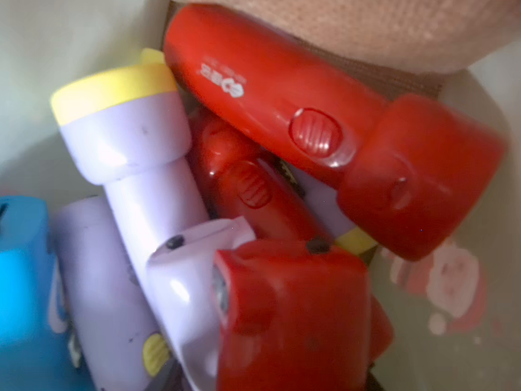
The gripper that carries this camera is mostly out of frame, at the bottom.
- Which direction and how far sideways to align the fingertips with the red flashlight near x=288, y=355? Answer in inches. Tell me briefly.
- Approximately 0.2 inches right.
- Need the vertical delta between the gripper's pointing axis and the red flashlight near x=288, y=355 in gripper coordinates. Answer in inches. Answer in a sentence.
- You need 1.2 inches up.
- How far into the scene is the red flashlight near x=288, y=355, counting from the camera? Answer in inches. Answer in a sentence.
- The depth is 2.6 inches.
